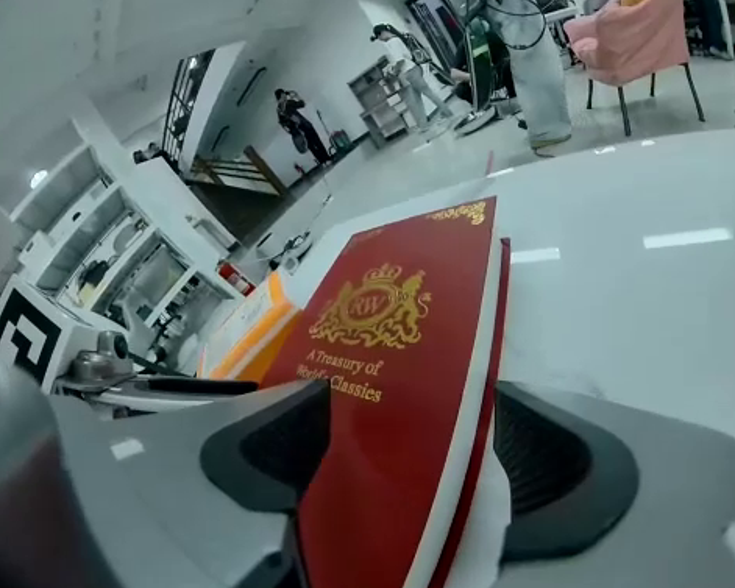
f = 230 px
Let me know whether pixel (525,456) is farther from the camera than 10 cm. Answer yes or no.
No.

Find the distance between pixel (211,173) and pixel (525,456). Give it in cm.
697.0 cm.

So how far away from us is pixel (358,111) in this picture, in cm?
353.9 cm.

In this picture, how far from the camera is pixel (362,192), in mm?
2241 mm.

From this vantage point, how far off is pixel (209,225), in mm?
3540 mm.

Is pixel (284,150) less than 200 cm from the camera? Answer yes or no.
No.

